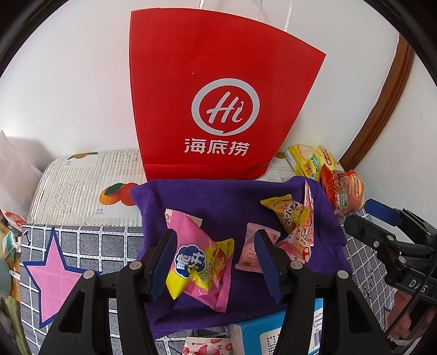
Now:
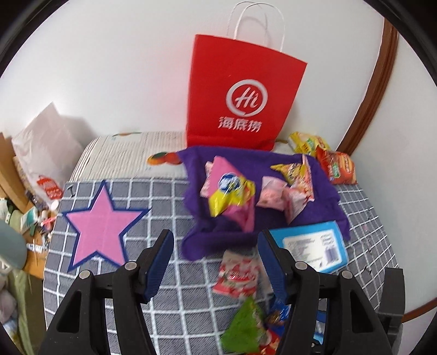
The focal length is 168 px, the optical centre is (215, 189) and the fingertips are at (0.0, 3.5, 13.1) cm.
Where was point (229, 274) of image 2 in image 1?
out of view
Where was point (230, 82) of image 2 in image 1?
[196, 84]
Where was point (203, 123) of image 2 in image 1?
[161, 148]
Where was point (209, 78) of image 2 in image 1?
[160, 80]
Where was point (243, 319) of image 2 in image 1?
out of view
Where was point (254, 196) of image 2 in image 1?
[232, 257]
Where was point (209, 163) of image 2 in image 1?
[170, 210]
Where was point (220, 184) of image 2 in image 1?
[175, 262]
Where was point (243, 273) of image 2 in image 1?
out of view
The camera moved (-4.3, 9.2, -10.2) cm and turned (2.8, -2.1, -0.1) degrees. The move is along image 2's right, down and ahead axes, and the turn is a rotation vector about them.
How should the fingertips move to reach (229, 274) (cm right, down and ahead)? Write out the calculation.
Same point in image 1: out of view, so can't triangulate
Depth by eye ≈ 22.0 cm
Right of the camera ≈ 2.0 cm
Down from the camera ≈ 12.2 cm
Offset = (right, down, depth) - fingertips = (2.0, 12.2, 22.0) - (0.0, 3.5, 13.1) = (2.0, 8.7, 8.9) cm
If I closed now, would that point be between the fingertips? no
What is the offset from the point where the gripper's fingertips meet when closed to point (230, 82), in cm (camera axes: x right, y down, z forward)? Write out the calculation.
Same point in image 1: (196, 84)
Lens distortion: too large to triangulate
Depth by eye ≈ 26.3 cm
Right of the camera ≈ 2.8 cm
Down from the camera ≈ -19.7 cm
Offset = (right, down, depth) - fingertips = (2.8, -19.7, 26.3) - (0.0, 3.5, 13.1) = (2.8, -23.2, 13.2) cm
If I closed now, would that point be between the fingertips? no
